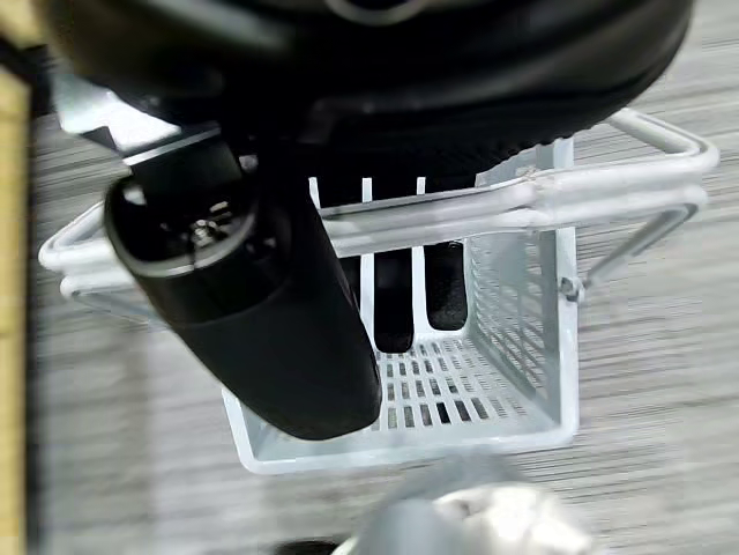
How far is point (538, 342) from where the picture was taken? Somewhere near 27.9 centimeters.
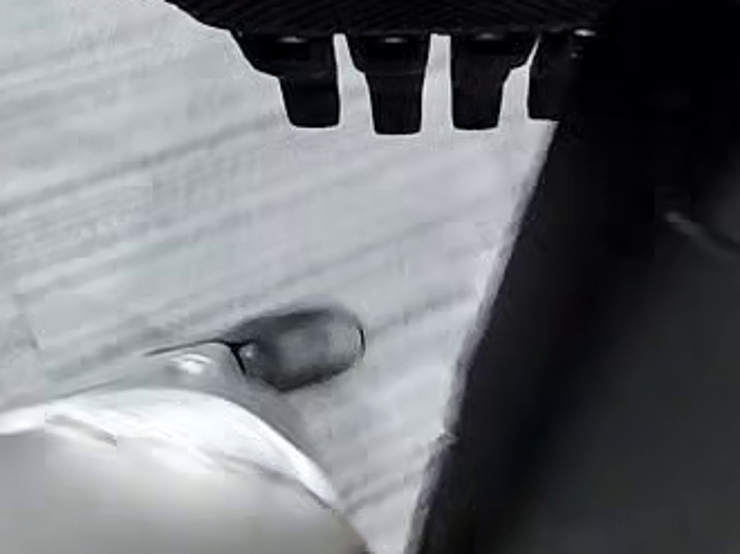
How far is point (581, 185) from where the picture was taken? Somewhere near 5.5 centimeters.
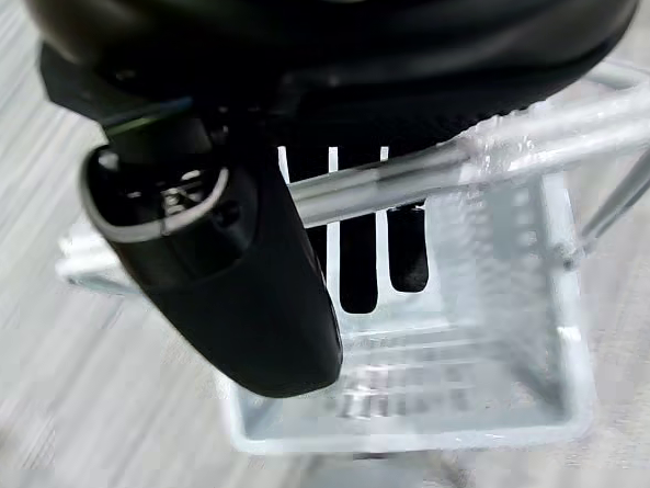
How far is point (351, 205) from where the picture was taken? Somewhere near 11.2 centimeters.
